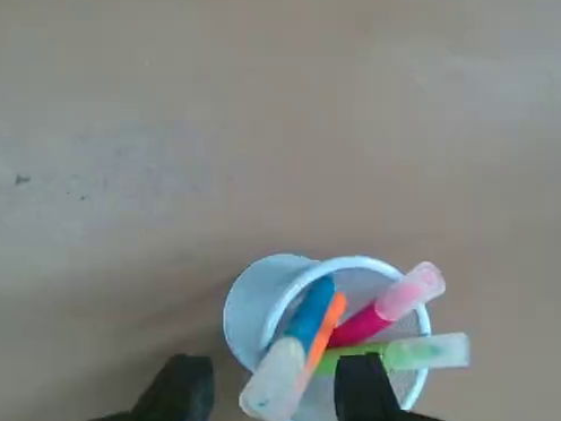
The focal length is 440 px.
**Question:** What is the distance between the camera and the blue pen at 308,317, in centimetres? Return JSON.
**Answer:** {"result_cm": 19.9}

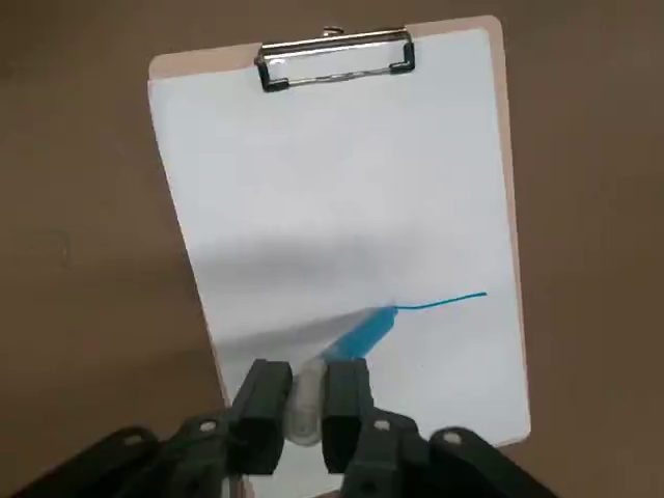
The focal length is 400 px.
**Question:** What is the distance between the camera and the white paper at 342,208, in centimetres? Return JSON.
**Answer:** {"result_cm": 26.1}

